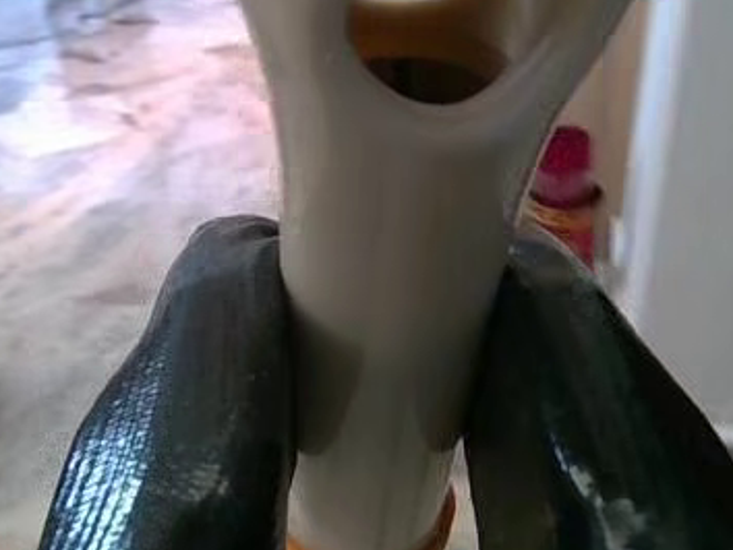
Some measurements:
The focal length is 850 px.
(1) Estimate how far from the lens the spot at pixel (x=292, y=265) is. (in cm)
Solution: 7.7 centimeters.
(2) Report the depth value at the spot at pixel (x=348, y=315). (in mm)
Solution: 75 millimeters.
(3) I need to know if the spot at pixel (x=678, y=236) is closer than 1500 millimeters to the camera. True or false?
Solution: True.
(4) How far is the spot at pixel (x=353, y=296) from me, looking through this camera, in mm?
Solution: 73 millimeters.
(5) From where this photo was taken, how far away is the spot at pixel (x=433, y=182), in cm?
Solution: 6.6 centimeters.
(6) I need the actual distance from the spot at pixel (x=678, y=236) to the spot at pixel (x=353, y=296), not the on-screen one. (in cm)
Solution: 84.6 centimeters.
